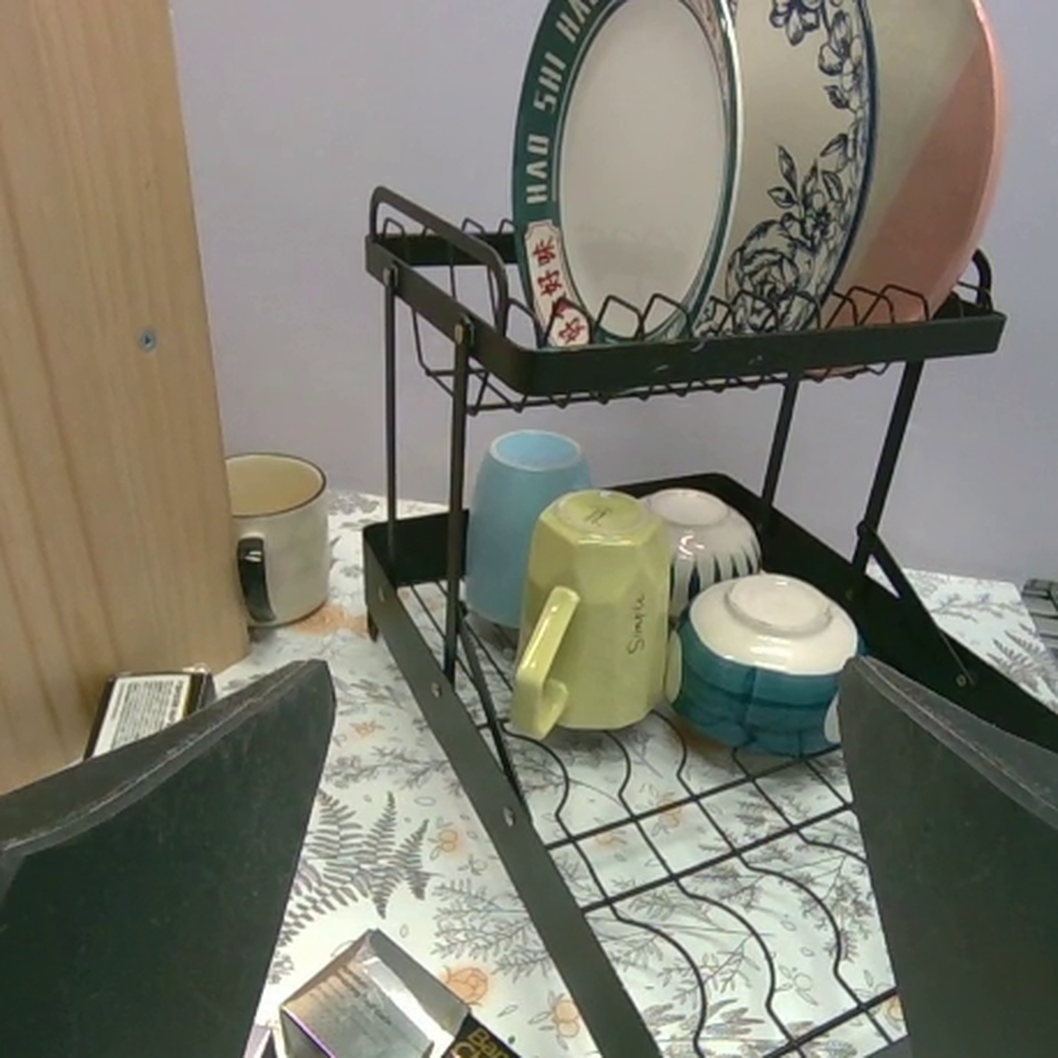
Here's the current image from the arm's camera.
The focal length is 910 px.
In image pixels, stepping by dx = x of the cream mug @ (278,507) minus x of the yellow-green mug @ (592,664) moves you which way, right or left?
left
Which of the cream mug @ (278,507) or the yellow-green mug @ (592,664) would come nearer the other if slid rightward in the camera's view?
the cream mug
